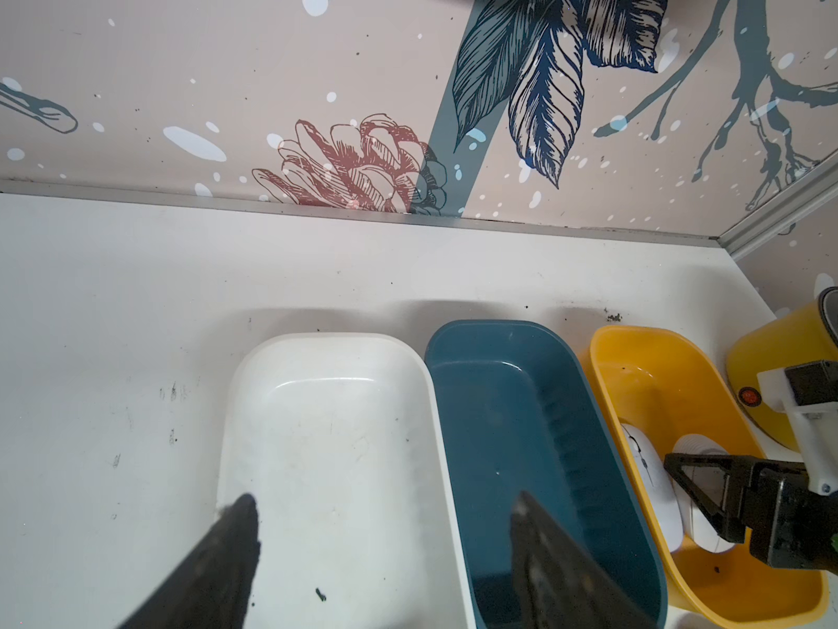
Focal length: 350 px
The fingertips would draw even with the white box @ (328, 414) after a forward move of 19.2 centimeters.
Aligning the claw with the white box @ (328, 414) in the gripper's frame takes 5.1 centimeters to the left and 14.6 centimeters down.
